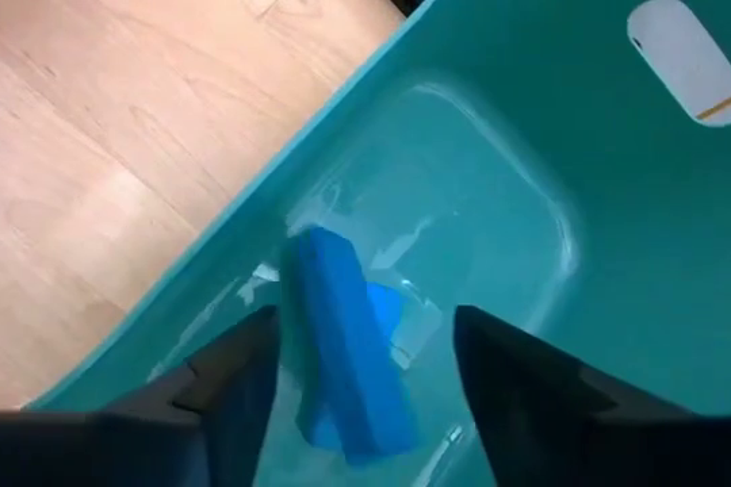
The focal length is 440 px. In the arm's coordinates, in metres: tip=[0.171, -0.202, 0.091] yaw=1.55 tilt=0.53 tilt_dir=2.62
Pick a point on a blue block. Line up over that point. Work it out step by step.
Blue block: at (348, 317)
Where the gripper would land: (299, 307)
Error right in the picture ≈ 0.015 m
Error up in the picture ≈ -0.004 m
Picture right, in the arm's axes = (cos(yaw), sin(yaw)) = (cos(1.55), sin(1.55)) = (0.021, 1.000)
Picture up, in the arm's axes = (-sin(yaw), cos(yaw)) = (-1.000, 0.021)
Move = error right · picture right + error up · picture up = 0.015 · (0.021, 1.000) + (-0.004) · (-1.000, 0.021) = (0.004, 0.015) m
Goal = tip + move = (0.171, -0.202) + (0.004, 0.015) = (0.175, -0.187) m
Distance to move = √(0.004² + 0.015²) = 0.016 m
Lined up already (within 0.02 m)? 0.016 < 0.02, so yes
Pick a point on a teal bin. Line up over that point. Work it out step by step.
Teal bin: at (520, 169)
Where the gripper would land: (299, 307)
Error right in the picture ≈ 0.130 m
Error up in the picture ≈ 0.075 m
Picture right, in the arm's axes = (cos(yaw), sin(yaw)) = (cos(1.55), sin(1.55)) = (0.021, 1.000)
Picture up, in the arm's axes = (-sin(yaw), cos(yaw)) = (-1.000, 0.021)
Move = error right · picture right + error up · picture up = 0.130 · (0.021, 1.000) + 0.075 · (-1.000, 0.021) = (-0.072, 0.132) m
Goal = tip + move = (0.171, -0.202) + (-0.072, 0.132) = (0.099, -0.070) m
Distance to move = √((-0.072)² + 0.132²) = 0.150 m
Lined up already (within 0.02 m)? 0.150 ≥ 0.02, so no
